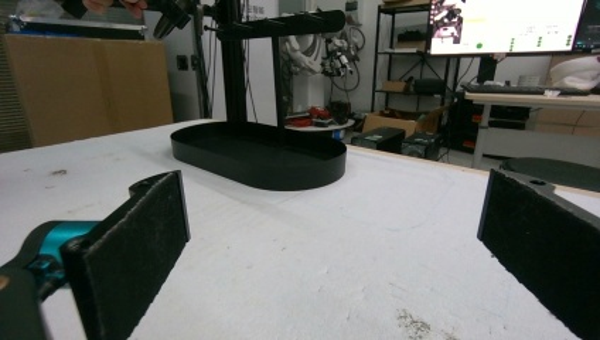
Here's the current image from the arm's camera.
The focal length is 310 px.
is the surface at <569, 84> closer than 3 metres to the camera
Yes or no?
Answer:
Yes
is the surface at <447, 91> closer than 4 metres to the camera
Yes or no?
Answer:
Yes
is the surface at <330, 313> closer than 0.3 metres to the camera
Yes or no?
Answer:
Yes
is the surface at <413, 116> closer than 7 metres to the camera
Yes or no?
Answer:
Yes
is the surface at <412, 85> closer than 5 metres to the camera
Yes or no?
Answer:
Yes
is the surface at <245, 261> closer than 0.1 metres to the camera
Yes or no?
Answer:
No
